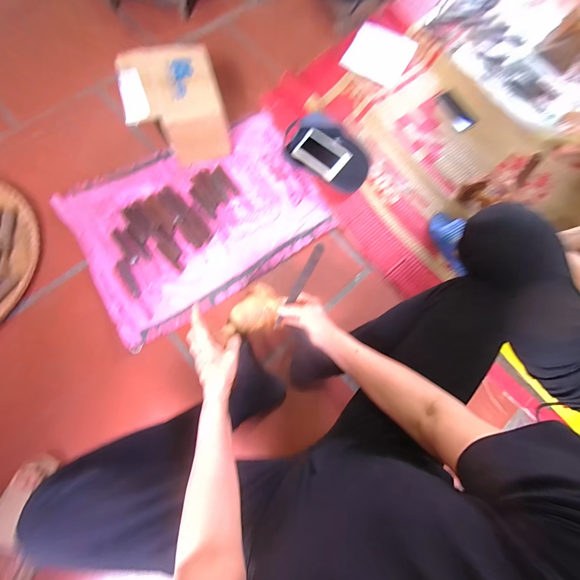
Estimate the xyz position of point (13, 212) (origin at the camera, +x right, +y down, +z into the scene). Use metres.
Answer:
(-0.743, -0.209, 0.714)

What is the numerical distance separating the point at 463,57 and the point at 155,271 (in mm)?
1142

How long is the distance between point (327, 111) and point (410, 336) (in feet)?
2.497

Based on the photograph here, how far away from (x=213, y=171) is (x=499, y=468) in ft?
2.799

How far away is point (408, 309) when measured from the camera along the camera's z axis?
0.480 m

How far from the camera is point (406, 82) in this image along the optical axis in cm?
89.1

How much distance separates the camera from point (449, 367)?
0.433 meters

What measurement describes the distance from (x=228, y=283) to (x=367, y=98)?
75.9 cm

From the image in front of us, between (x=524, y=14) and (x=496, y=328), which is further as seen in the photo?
(x=524, y=14)

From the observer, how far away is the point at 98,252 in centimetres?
69.3

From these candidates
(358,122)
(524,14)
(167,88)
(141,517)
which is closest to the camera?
(141,517)

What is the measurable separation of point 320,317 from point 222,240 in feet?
1.283

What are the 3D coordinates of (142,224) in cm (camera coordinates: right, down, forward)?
(-40.3, -18.0, 72.8)

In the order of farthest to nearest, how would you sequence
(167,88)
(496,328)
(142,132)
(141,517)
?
(142,132)
(167,88)
(496,328)
(141,517)

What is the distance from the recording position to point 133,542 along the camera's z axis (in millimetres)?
360

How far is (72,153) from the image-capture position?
0.843 metres

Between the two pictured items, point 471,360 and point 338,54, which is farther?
point 338,54

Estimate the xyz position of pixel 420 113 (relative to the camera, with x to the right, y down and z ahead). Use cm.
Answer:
(43.2, -58.2, 87.6)

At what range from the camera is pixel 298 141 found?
30.71 inches

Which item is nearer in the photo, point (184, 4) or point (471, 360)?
point (471, 360)

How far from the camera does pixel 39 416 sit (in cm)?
61.8

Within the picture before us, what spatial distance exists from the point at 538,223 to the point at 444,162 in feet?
1.792

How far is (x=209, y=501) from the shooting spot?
35.5cm
